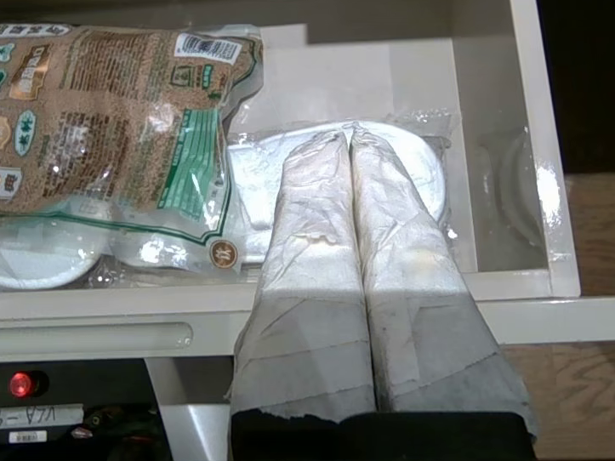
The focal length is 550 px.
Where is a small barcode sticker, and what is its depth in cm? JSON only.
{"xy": [213, 49], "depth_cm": 46.6}
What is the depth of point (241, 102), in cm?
49.4
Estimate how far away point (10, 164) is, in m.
0.440
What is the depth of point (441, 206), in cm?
42.5
